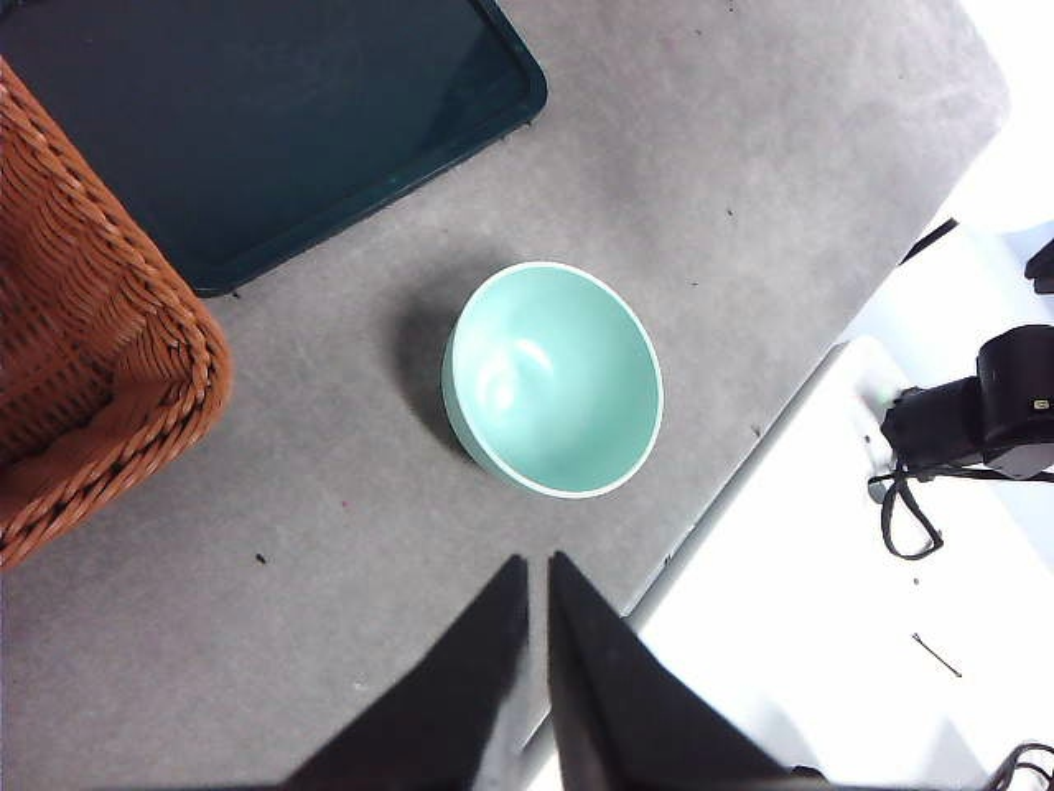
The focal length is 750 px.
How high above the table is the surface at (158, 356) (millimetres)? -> 48
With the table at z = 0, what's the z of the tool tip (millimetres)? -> 245
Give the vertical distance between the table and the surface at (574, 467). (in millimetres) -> 20
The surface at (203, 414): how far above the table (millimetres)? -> 61
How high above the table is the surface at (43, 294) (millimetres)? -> 16
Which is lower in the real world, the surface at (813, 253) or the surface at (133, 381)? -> surface at (813, 253)
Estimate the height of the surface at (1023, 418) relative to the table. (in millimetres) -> 117
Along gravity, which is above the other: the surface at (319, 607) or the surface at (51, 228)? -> surface at (51, 228)
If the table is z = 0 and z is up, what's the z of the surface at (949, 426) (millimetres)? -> 59
